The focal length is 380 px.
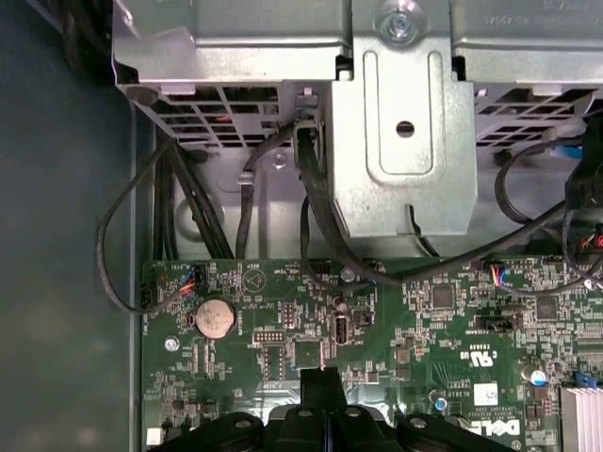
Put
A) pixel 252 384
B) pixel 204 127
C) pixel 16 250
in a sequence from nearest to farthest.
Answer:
pixel 16 250
pixel 204 127
pixel 252 384

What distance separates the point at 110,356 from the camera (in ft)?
0.563

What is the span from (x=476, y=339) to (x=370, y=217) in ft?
0.414

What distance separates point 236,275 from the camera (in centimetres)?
20.1

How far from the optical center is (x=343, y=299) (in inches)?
7.65

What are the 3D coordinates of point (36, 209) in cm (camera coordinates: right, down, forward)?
(-8.8, -0.7, 12.4)

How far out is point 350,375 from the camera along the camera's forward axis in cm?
20.0

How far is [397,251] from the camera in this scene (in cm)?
21.7

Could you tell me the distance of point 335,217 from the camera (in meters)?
0.130

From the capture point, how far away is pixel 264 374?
0.199 metres

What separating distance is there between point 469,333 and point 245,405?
0.417 ft

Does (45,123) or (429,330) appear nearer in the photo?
(45,123)

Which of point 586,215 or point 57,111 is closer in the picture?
point 57,111

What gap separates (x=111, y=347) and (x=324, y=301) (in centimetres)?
10.6

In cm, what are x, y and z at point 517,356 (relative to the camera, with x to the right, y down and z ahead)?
(11.9, 6.9, 20.3)

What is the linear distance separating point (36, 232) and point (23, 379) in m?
0.047

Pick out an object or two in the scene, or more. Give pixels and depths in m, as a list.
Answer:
- metal drive cage (404, 140): 0.124 m

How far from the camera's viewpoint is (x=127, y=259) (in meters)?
0.189
